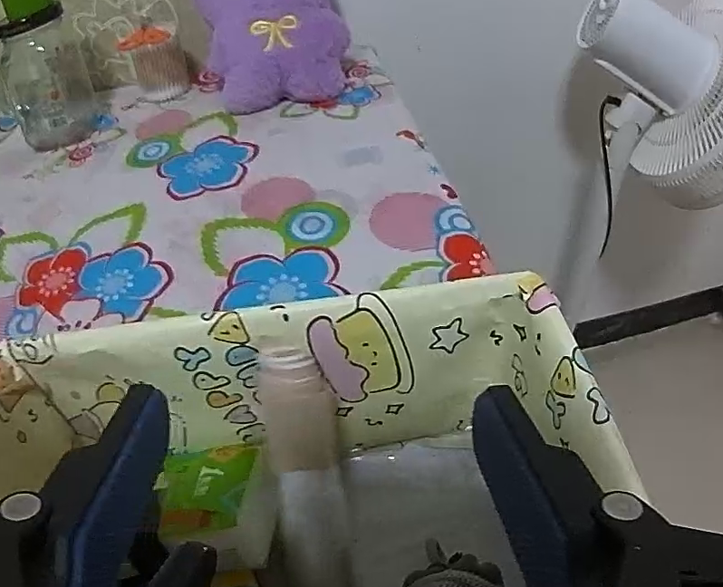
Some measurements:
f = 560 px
Prompt: Tell me how far into the scene the beige cap located at 300,417 sits, measured from the camera. Roughly is fine.
Response: 0.17 m

Prompt: Give me the depth of the yellow cartoon-print box located at 415,348. Roughly is fine.
Response: 0.19 m

Prompt: What depth would a depth sensor at the camera report for the purple plush located at 274,13? Roughly is fine.
Response: 0.46 m

Prompt: The white fan located at 696,94 — depth? Roughly is fine.
Response: 0.51 m

Prompt: Give me the direct distance from the purple plush located at 274,13 to the yellow cartoon-print box located at 415,348. Roughly is fine.
Response: 0.40 m

Prompt: The spot at 646,86 is further than the spot at 140,405 by how much? Roughly is fine.
Response: 0.43 m

Prompt: How far away from the viewer does the spot at 722,57 sit? Roughly is fine.
Response: 0.48 m

